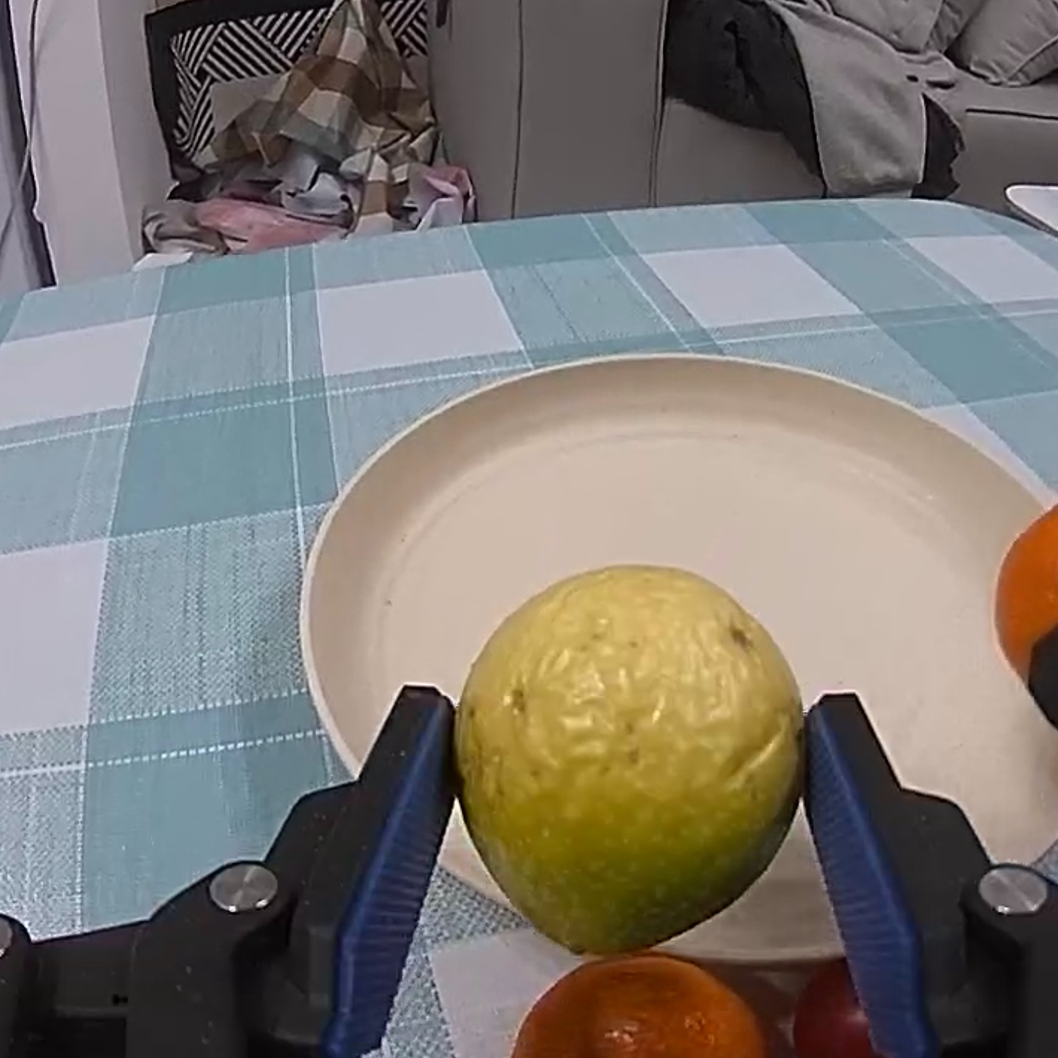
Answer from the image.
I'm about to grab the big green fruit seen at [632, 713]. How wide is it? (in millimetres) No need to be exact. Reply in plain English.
Approximately 45 mm.
